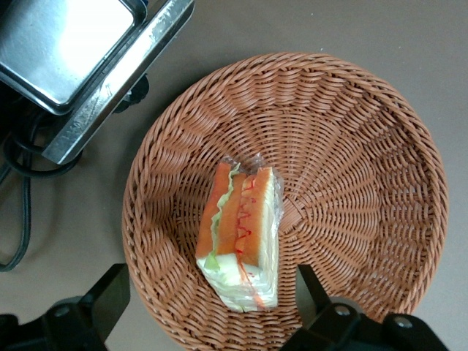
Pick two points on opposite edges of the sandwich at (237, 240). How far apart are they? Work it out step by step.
Physical span ≈ 13.3 cm
Edges: (235, 310), (239, 172)
Span in pixels = √((239 - 235)² + (310 - 172)²) = 138 px
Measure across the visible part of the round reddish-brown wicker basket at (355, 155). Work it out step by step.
Physical span ≈ 28.8 cm
Edges: (123, 241), (439, 155)
Span in pixels = √((439 - 123)² + (241 - 155)²) = 327 px
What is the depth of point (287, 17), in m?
0.286
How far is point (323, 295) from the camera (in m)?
0.118
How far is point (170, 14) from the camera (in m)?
0.202
